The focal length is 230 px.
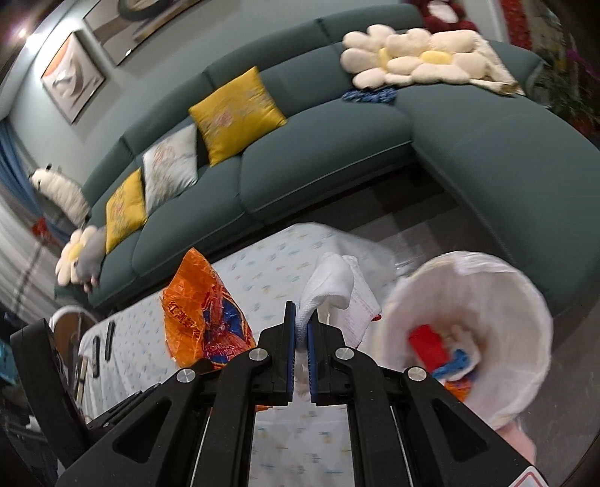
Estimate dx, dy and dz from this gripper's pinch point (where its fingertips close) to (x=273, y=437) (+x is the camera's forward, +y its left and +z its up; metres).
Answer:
(0.128, 0.042, -0.234)

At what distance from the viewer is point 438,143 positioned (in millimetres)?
573

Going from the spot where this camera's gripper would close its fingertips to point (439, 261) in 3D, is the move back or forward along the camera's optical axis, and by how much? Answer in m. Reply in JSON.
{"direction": "forward", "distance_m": 0.160}

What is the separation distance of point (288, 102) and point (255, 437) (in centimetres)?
130.7

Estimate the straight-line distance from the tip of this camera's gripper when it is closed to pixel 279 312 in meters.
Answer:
0.268

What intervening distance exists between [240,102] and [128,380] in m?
1.202

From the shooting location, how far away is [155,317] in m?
0.524

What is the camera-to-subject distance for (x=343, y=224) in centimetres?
104.7

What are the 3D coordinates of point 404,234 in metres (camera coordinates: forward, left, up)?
(0.883, -0.419, 0.072)

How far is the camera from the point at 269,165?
82.8 cm

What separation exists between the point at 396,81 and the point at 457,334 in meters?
1.098

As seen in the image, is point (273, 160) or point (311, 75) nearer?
point (273, 160)

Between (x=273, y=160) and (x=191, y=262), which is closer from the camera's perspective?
(x=191, y=262)

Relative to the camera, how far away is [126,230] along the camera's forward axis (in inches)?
43.43

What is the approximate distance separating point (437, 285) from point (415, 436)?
0.329 metres

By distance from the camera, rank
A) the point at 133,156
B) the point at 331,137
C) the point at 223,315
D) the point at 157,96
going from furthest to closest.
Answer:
the point at 133,156 → the point at 157,96 → the point at 331,137 → the point at 223,315

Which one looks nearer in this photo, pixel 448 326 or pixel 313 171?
pixel 448 326

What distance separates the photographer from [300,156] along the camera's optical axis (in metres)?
0.787

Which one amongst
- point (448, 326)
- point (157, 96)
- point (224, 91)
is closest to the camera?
point (448, 326)

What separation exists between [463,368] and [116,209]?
5.740 ft

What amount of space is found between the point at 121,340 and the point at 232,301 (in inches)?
26.58

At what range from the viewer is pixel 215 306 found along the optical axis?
186 millimetres

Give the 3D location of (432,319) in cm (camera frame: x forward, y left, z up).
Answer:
(38.2, -25.1, -12.9)

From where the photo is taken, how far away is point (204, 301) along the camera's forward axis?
190 millimetres

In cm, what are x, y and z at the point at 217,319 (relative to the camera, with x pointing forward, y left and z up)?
(18.4, 7.2, -5.8)

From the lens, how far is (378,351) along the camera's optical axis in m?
0.255

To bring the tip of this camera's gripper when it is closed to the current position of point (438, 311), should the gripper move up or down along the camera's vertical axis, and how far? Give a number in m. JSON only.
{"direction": "down", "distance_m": 0.074}
